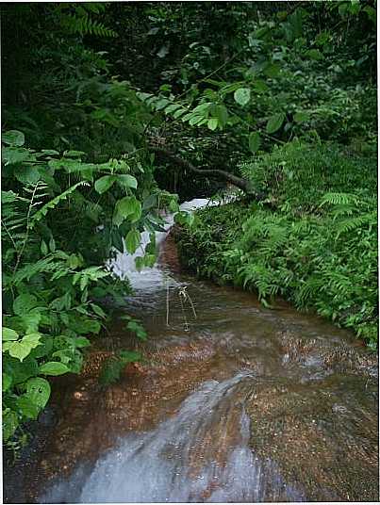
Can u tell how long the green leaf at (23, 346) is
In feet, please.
0.5
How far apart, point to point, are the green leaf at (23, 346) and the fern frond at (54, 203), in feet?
2.0
